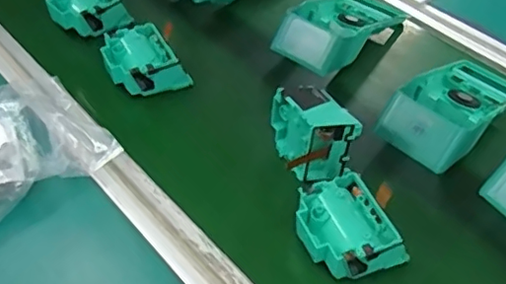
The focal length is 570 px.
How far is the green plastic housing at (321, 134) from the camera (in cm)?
51.8
